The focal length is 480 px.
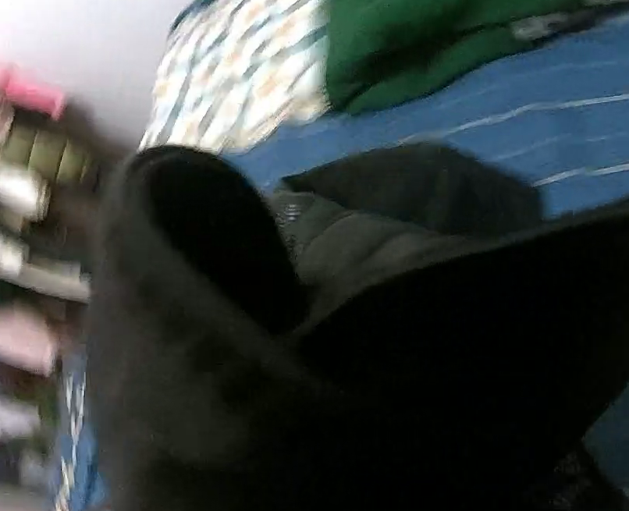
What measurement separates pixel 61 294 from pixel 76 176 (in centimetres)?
45.6

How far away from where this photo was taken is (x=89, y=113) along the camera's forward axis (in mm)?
1837

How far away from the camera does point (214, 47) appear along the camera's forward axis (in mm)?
929

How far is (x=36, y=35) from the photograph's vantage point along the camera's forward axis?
136.3cm

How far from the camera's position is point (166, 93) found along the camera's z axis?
1.035m

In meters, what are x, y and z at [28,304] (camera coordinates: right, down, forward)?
(-1.090, 0.168, 1.612)

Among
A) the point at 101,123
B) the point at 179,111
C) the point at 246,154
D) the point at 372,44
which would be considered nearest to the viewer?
the point at 372,44

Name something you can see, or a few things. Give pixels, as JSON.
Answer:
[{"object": "green garment", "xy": [442, 0]}]

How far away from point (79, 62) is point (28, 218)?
1.986 ft

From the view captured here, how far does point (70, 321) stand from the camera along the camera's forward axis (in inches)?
68.15

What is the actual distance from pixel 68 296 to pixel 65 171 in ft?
1.577

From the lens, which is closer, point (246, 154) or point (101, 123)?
point (246, 154)

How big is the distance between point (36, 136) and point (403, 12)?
161.3 cm

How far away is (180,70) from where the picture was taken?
103.9cm

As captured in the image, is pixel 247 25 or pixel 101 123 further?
pixel 101 123

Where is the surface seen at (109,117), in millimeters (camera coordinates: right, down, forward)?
(-845, -598, 1849)

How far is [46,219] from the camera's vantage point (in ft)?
5.414

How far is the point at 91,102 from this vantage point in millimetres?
1757
